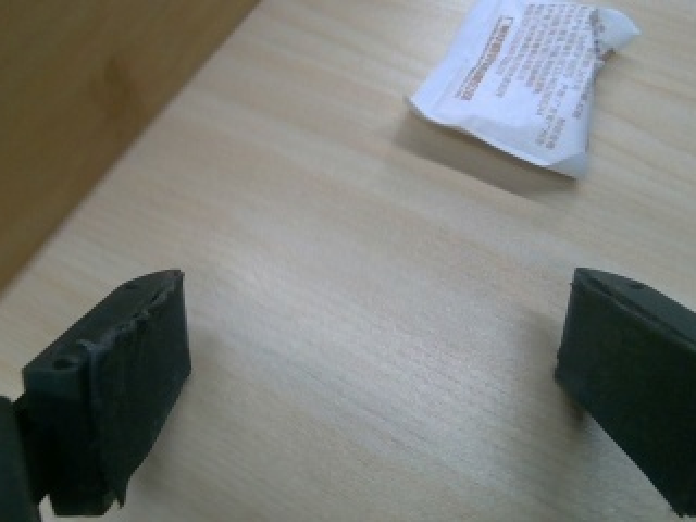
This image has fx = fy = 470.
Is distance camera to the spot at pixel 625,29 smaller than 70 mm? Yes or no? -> No
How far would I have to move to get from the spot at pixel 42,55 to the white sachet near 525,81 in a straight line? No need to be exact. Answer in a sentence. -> The spot at pixel 42,55 and the white sachet near 525,81 sit about 113 mm from each other.
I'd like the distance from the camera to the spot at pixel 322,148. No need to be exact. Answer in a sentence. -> The camera is separated from the spot at pixel 322,148 by 127 mm.
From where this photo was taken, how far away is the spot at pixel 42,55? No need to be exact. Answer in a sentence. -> The spot at pixel 42,55 is at a depth of 91 mm.
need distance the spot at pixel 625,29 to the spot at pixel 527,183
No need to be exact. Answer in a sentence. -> From the spot at pixel 625,29 to the spot at pixel 527,183 it is 56 mm.
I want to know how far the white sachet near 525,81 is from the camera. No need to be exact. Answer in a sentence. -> The distance from the camera to the white sachet near 525,81 is 125 mm.
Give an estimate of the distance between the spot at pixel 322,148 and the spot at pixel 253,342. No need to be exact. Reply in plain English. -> Straight-line distance, the spot at pixel 322,148 to the spot at pixel 253,342: 55 mm.
